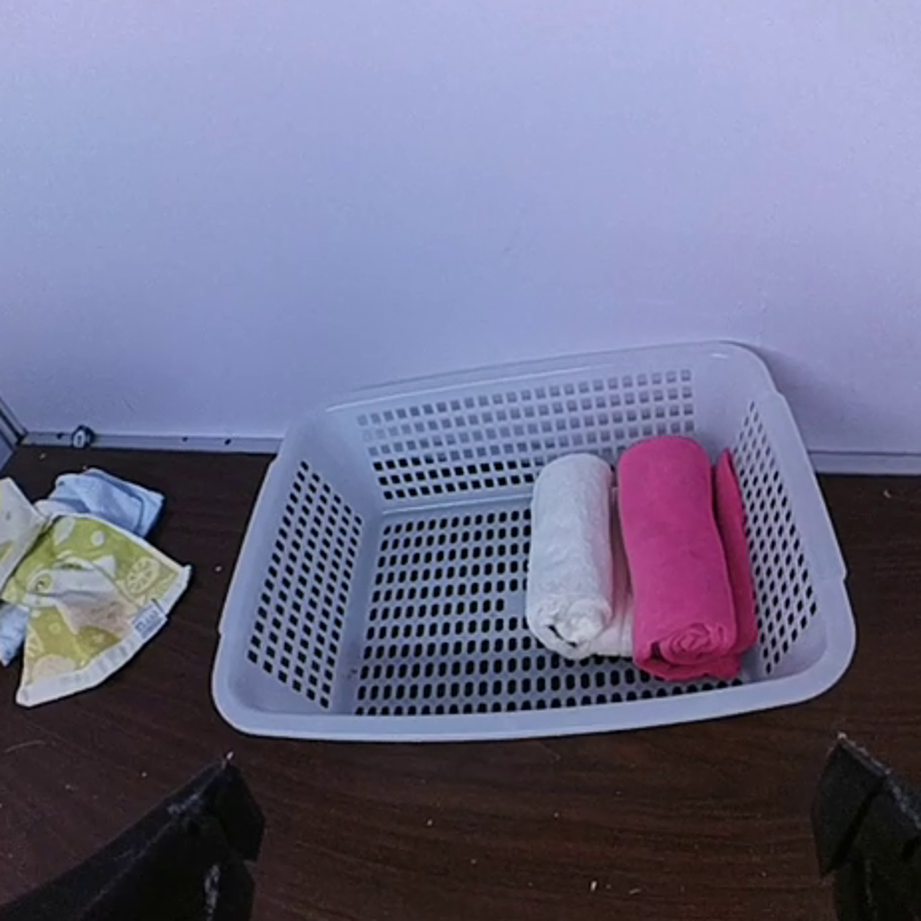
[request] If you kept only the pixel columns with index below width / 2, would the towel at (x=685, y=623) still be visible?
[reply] No.
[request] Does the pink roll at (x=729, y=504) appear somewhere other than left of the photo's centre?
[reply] Yes.
